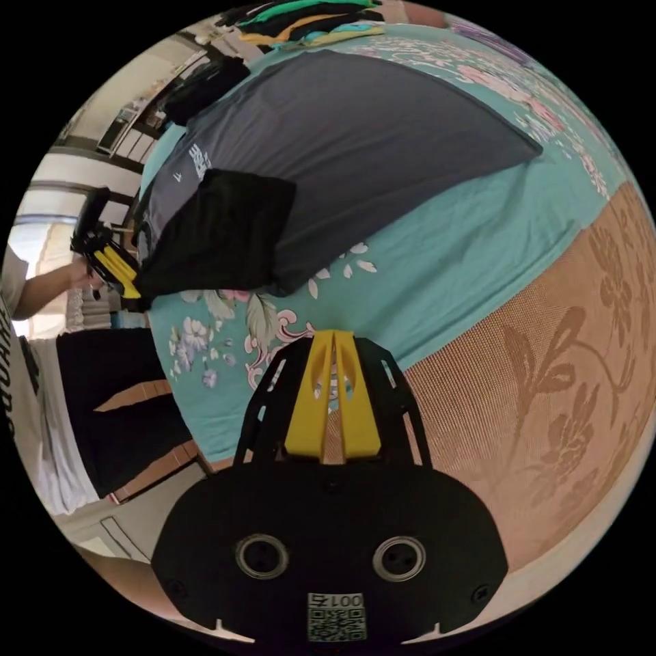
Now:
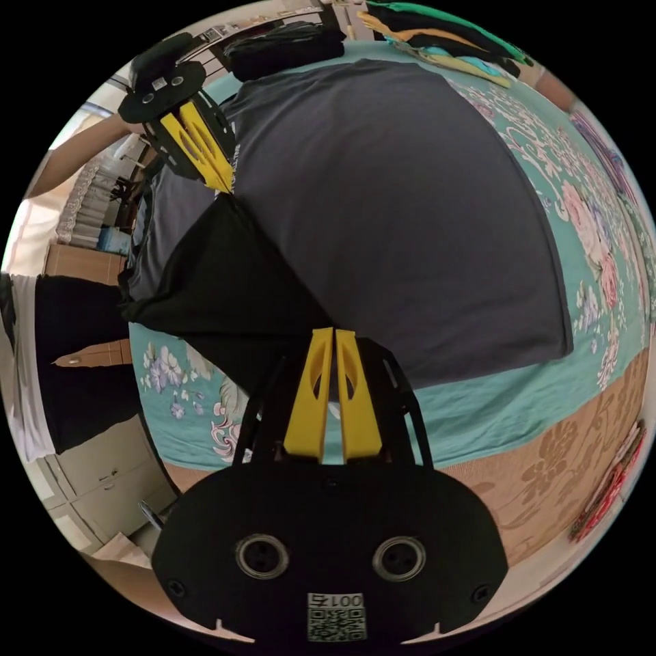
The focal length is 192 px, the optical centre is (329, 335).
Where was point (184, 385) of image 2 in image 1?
[211, 343]
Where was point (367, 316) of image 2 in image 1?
[349, 176]
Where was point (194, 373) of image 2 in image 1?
[218, 322]
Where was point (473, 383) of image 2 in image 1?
[477, 190]
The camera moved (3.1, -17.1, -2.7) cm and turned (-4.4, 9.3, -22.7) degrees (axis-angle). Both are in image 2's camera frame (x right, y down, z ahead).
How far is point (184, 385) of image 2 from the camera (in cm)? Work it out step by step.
Same point in image 1: (211, 343)
Lens distortion: too large to triangulate
Depth ≈ 26.1 cm
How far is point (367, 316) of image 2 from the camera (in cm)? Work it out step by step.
Same point in image 1: (349, 176)
Lens distortion: too large to triangulate
Depth ≈ 21.1 cm
